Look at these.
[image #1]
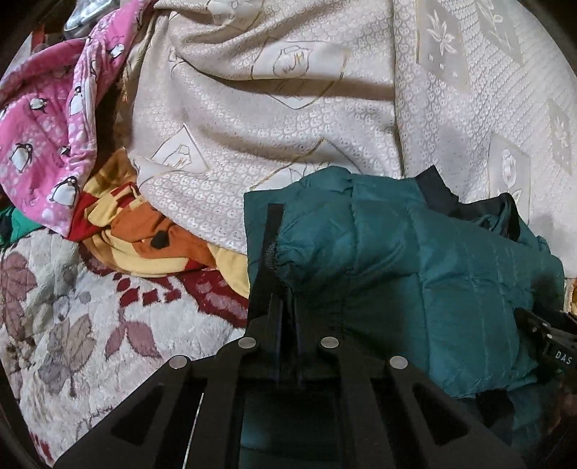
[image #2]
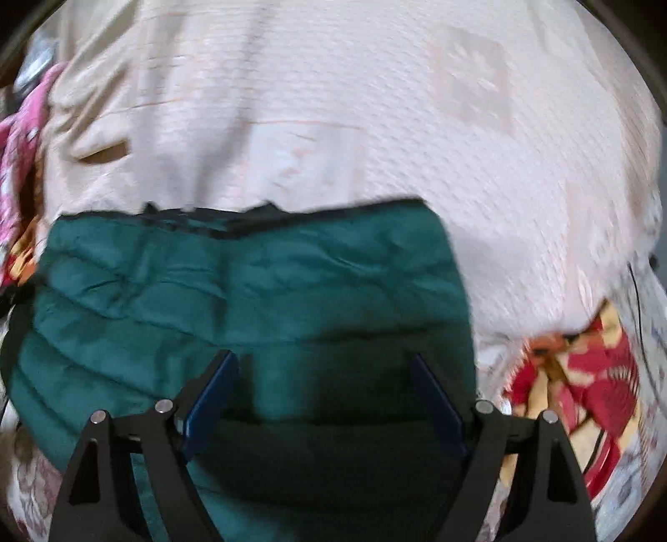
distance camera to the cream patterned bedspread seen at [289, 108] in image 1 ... 25 centimetres
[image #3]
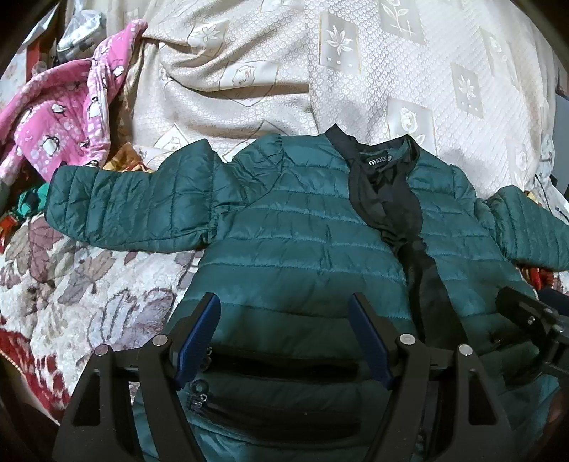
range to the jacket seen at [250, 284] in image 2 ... 16 centimetres
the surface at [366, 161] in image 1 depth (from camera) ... 23 centimetres
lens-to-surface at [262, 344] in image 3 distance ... 15 centimetres
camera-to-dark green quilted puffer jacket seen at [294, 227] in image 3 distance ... 25 centimetres
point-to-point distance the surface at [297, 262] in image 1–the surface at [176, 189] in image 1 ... 19 centimetres
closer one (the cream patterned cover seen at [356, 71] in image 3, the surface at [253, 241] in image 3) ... the surface at [253, 241] in image 3
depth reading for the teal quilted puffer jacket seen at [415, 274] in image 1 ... 13 centimetres
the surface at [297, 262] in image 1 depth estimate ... 13 centimetres
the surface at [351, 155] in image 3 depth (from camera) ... 33 centimetres
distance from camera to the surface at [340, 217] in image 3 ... 28 centimetres
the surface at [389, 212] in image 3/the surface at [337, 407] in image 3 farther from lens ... the surface at [389, 212] in image 3
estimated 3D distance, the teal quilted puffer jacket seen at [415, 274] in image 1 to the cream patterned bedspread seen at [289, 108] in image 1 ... 25 centimetres
